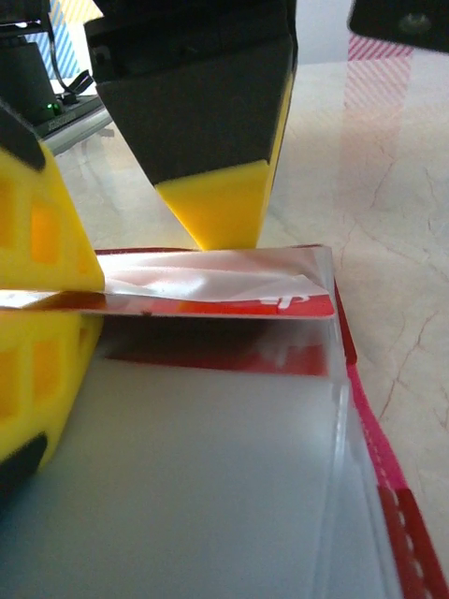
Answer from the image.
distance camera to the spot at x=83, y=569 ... 0.062 metres
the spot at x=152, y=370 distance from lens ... 0.090 metres
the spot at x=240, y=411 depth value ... 0.079 metres
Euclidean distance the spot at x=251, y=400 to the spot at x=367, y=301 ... 0.057 metres
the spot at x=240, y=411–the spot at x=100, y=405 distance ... 0.032 metres
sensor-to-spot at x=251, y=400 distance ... 0.081 metres
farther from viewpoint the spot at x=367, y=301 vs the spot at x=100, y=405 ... the spot at x=367, y=301
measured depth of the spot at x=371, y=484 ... 0.071 metres
